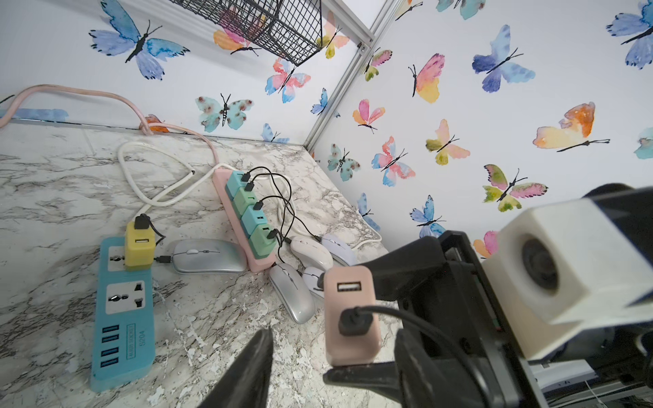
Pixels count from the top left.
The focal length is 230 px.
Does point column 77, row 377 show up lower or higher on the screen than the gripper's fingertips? Point column 77, row 377 is lower in the image.
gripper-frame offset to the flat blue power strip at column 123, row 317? Move the gripper 0.23 m to the left, 0.13 m down and 0.11 m forward.
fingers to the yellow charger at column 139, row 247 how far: Around 0.28 m to the yellow charger at column 139, row 247.
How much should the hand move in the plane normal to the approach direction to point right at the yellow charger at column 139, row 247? Aligning the claw with the yellow charger at column 139, row 247 in the gripper's frame takes 0.22 m to the left and 0.07 m down.
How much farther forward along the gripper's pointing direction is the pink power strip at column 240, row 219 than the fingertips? About 0.32 m.
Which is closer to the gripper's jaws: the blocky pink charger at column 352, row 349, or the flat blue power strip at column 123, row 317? closer: the blocky pink charger
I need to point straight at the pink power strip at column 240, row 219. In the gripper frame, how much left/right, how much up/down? To line the gripper up with the pink power strip at column 240, row 219 in its own frame, it should move 0.17 m to the left and 0.13 m down.
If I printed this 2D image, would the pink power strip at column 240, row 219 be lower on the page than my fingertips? No.
